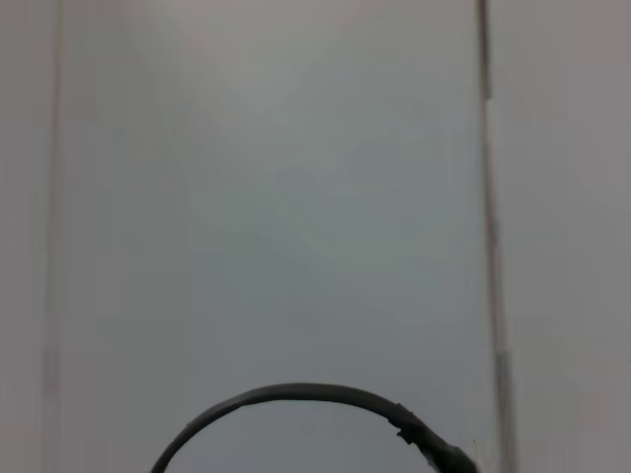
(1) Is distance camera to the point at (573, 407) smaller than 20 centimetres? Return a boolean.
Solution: false
